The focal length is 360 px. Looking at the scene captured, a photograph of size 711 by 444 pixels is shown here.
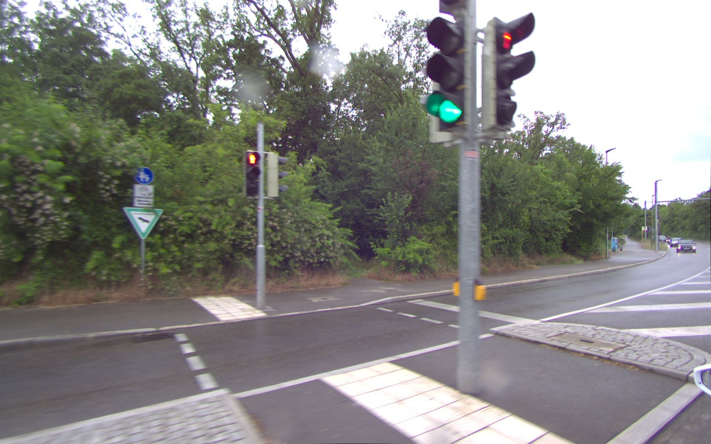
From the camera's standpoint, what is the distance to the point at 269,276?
10747mm

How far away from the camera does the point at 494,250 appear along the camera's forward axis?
17.1 m

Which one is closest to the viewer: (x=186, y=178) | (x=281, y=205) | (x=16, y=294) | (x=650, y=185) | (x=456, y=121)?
(x=456, y=121)

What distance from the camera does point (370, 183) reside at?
16988 mm

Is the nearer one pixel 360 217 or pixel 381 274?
pixel 381 274

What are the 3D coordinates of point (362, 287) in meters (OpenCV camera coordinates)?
(0.13, 1.68, 10.20)

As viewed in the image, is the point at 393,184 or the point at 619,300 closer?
the point at 619,300

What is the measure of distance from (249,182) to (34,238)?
485 centimetres

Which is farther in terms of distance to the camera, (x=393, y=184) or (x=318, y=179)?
(x=318, y=179)

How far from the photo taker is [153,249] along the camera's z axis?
30.3ft

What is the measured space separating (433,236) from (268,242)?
7.12 m

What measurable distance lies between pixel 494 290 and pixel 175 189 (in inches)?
362

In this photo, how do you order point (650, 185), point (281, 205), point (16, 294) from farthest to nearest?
point (650, 185) → point (281, 205) → point (16, 294)

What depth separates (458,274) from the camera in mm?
3350

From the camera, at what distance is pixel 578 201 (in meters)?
27.4

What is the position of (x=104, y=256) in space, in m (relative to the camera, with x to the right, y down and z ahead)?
(-6.15, 0.74, 8.84)

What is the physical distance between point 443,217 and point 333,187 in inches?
279

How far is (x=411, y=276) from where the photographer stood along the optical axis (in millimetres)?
12839

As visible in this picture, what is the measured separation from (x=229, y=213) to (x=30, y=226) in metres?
4.24

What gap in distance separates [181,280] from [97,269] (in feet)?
6.03

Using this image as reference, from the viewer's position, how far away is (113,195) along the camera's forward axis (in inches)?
359

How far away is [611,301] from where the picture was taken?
819cm

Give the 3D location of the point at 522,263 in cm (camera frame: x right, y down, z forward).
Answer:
(824, 189, 1825)
